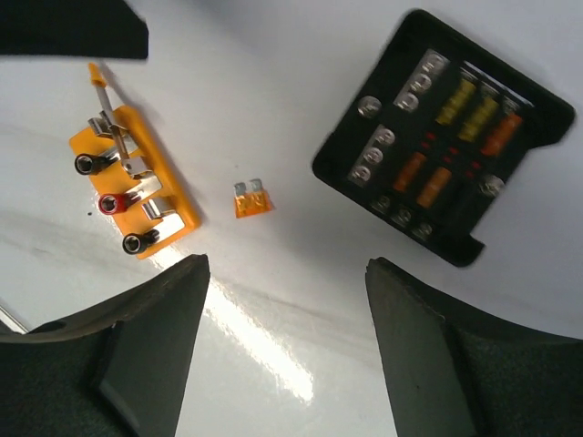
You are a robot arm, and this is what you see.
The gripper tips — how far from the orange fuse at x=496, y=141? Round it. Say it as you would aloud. eleven centimetres
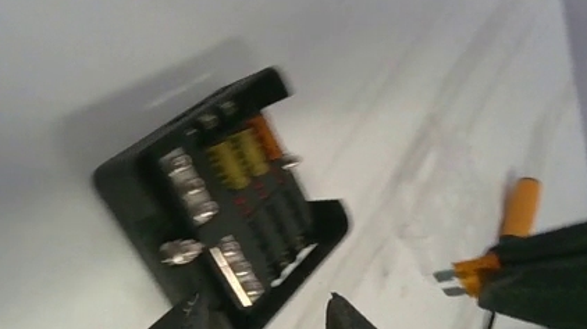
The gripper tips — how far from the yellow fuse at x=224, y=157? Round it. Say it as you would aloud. eight centimetres
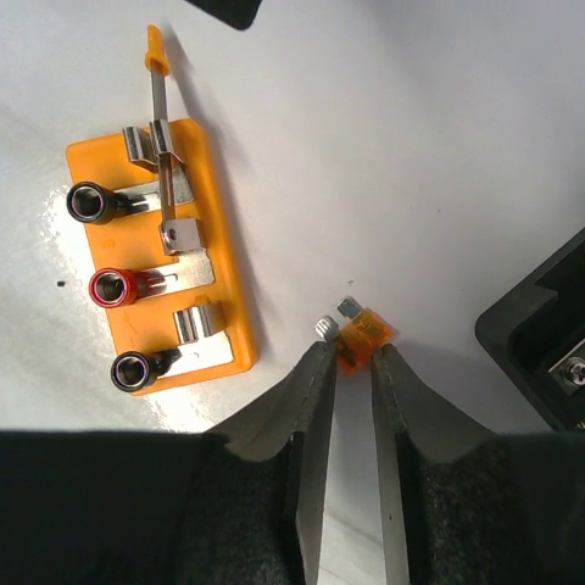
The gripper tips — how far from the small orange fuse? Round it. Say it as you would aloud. one centimetre
